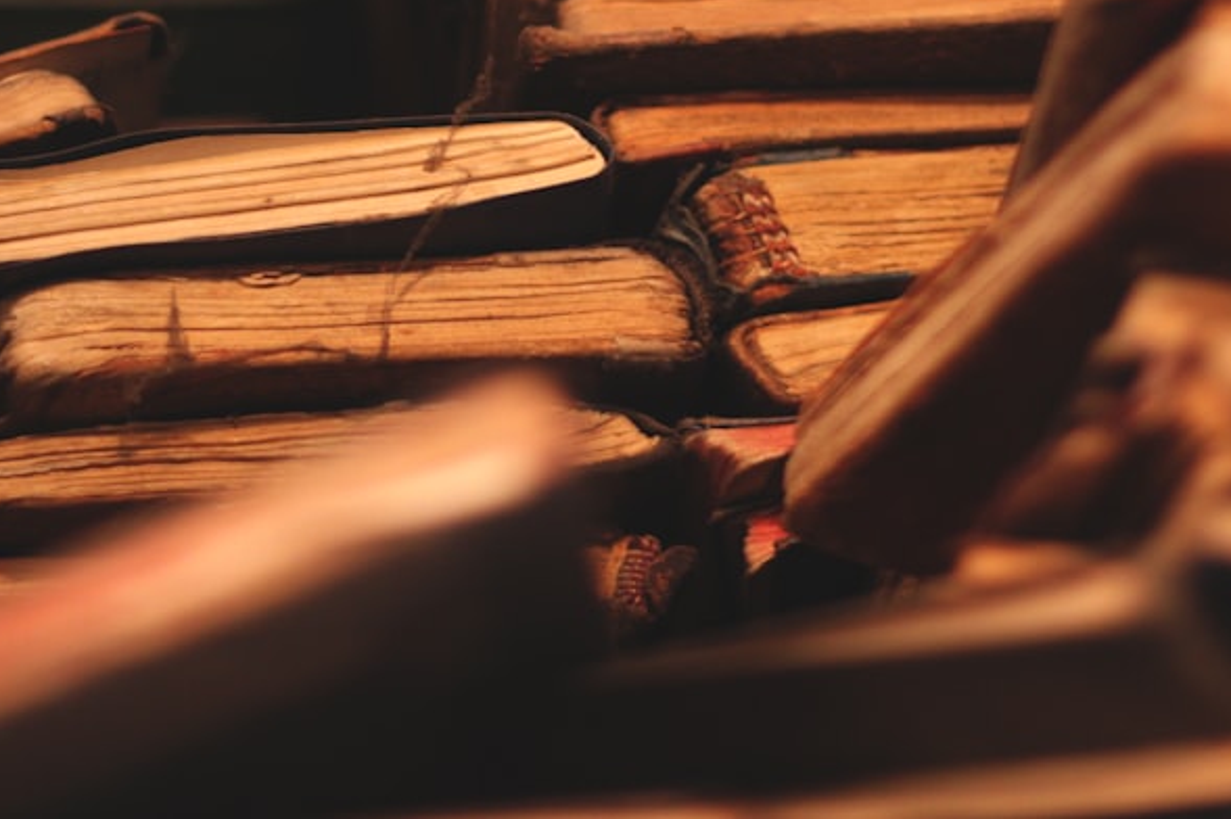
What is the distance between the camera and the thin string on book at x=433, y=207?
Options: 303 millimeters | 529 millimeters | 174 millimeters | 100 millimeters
529 millimeters
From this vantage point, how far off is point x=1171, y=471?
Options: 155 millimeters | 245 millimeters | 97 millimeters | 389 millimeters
389 millimeters
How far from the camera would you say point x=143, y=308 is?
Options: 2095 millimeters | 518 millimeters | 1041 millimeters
518 millimeters
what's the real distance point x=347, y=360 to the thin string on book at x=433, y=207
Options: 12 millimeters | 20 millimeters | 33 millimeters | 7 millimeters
33 millimeters
